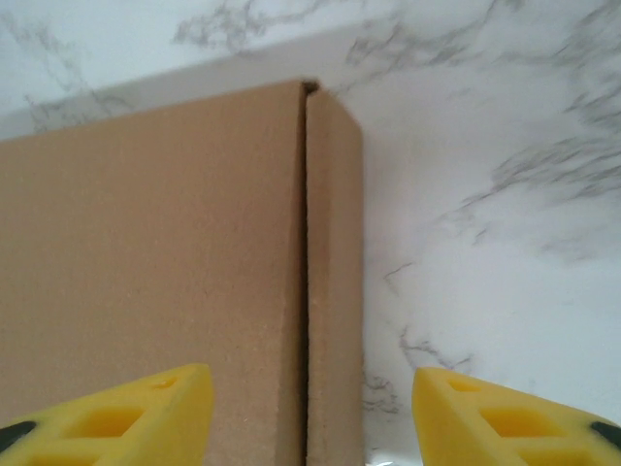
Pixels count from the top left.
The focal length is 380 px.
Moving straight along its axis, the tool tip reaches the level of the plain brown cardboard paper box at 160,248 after 6 cm.
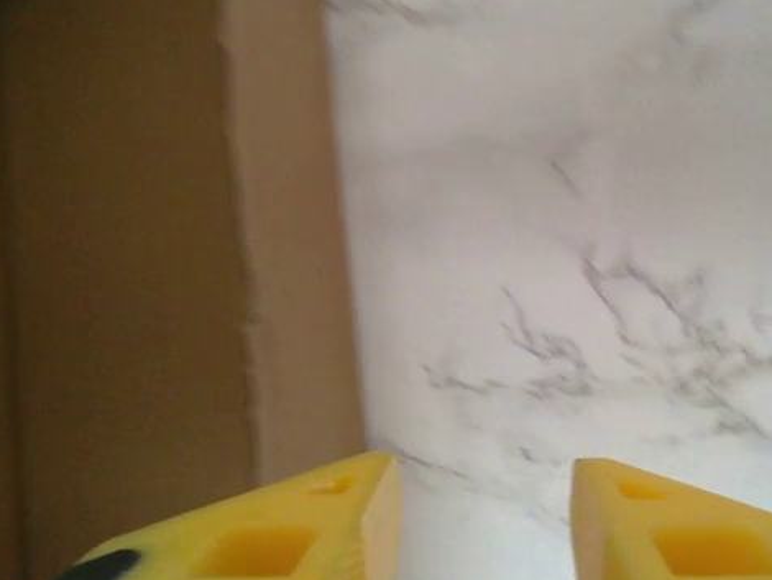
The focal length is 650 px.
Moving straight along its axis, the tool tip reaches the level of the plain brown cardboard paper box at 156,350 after 11 cm.
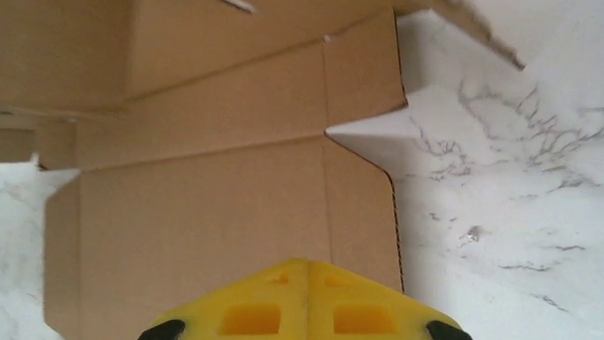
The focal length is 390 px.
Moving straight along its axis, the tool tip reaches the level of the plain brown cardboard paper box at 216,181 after 14 cm.
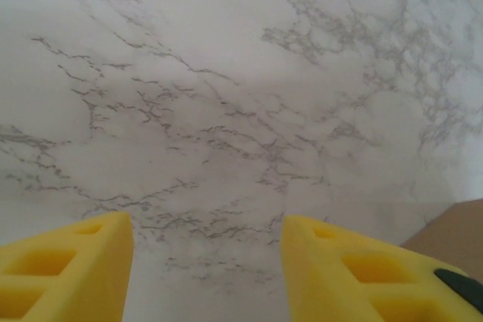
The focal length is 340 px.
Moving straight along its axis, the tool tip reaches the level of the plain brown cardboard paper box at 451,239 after 12 cm.
